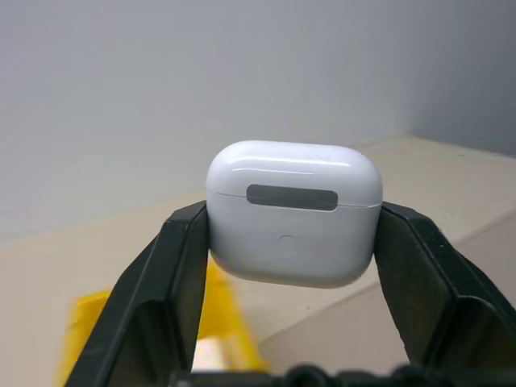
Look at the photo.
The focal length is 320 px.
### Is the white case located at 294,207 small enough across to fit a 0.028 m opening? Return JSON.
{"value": false}

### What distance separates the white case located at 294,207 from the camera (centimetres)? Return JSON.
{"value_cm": 8.7}

